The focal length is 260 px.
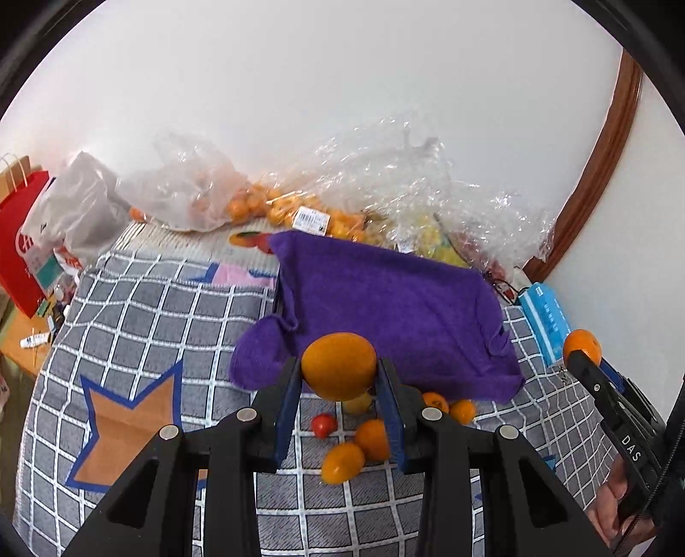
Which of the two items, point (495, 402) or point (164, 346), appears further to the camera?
point (495, 402)

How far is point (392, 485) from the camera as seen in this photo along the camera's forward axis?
199 millimetres

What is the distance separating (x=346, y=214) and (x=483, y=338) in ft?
0.95

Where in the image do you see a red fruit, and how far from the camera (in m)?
(323, 425), 0.213 m

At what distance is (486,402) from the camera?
0.932 feet

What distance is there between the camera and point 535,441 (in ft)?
0.81

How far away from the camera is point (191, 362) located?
0.23 m

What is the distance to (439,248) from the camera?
1.405 feet

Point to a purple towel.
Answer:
[394, 317]

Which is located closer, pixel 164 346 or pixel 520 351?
pixel 164 346

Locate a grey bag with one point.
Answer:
[77, 210]

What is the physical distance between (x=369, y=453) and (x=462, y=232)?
37.6 cm

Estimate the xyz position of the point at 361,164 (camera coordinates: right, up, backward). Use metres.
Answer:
(0.038, 0.211, -0.380)

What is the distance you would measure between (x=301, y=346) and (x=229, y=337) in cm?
7.8

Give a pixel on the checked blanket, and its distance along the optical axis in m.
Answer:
[141,317], 0.238 m

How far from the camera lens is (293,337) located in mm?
274

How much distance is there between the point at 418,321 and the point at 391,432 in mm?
282

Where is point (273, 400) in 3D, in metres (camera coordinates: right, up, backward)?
(-0.022, -0.034, -0.082)

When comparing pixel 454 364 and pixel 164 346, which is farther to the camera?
pixel 454 364

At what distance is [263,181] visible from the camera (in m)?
0.42

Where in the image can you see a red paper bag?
(26,253)

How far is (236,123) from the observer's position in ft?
1.16
